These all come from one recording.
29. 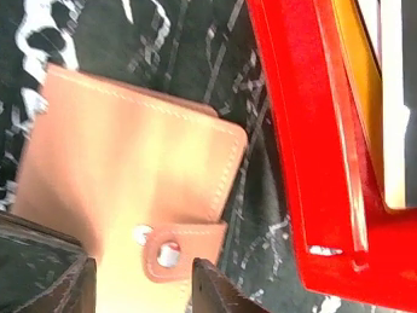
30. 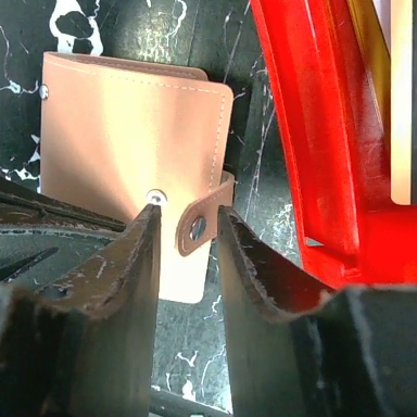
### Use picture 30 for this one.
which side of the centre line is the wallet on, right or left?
left

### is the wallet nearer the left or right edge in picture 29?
left

